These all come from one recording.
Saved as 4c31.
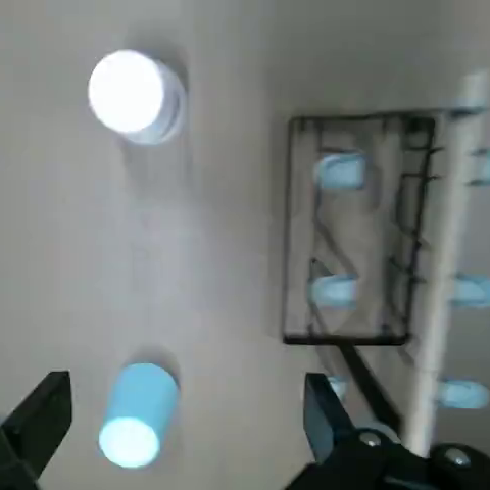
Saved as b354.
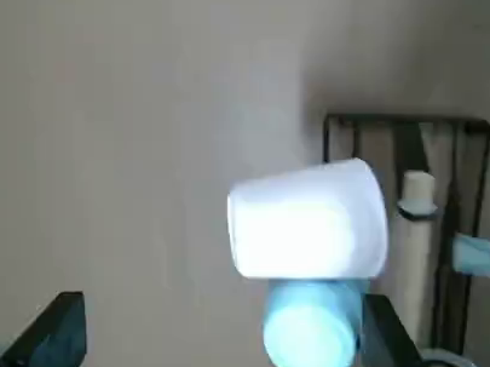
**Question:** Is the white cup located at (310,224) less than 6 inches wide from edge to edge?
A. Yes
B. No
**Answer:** A

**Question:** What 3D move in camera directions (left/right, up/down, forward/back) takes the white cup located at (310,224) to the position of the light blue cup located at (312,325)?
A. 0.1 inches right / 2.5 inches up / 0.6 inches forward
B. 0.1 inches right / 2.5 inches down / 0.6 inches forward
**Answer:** B

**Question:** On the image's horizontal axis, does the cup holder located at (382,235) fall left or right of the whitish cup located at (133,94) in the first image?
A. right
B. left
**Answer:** A

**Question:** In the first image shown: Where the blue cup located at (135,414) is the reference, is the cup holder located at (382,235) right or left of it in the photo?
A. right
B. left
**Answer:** A

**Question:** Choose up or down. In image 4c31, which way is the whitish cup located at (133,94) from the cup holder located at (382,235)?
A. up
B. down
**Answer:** A

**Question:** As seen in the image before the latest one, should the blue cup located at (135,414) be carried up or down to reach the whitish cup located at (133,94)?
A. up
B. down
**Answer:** A

